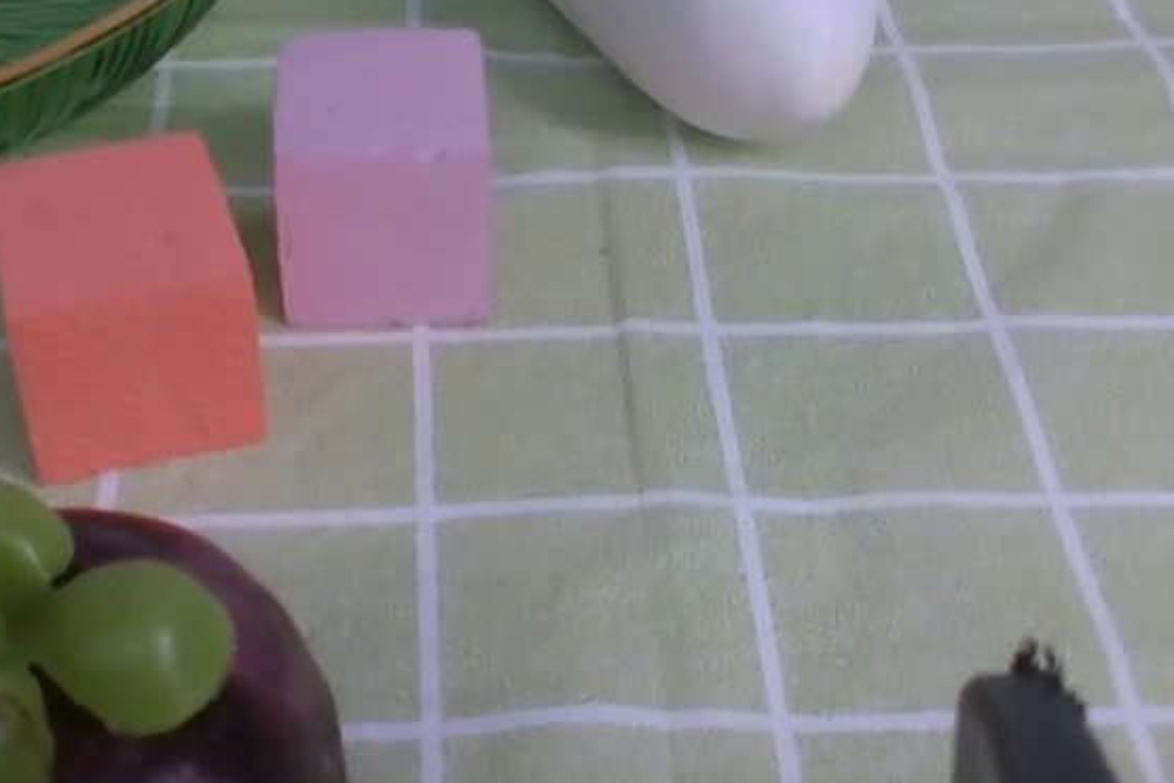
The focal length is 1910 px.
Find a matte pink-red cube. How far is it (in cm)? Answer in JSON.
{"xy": [386, 117], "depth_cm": 29.8}
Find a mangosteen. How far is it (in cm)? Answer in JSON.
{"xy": [47, 731], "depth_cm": 19.2}
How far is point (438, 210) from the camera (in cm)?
29.9
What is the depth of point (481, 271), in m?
0.310
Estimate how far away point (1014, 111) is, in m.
0.359
